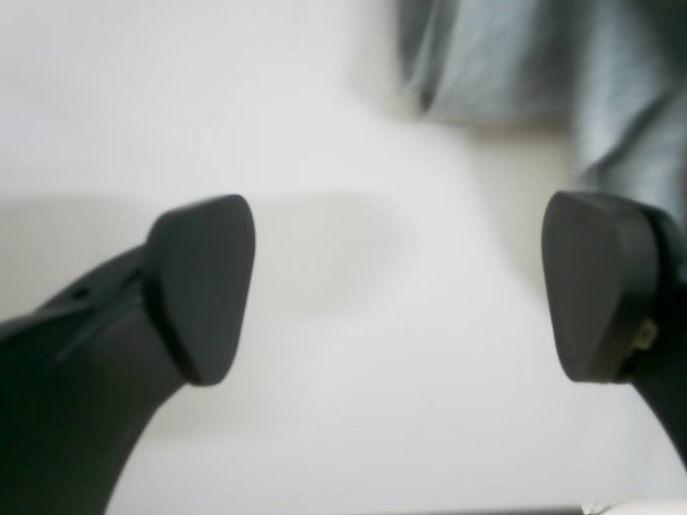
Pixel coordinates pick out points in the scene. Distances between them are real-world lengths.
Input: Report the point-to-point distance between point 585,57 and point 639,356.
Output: 10.8 centimetres
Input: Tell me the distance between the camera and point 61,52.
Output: 17.8 centimetres
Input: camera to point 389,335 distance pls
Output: 16.4 centimetres
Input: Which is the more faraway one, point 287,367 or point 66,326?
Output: point 287,367
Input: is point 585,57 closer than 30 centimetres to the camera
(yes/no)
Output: yes
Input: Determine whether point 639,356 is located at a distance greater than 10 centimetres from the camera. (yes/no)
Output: no
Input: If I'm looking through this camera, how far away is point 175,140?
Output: 17.3 centimetres
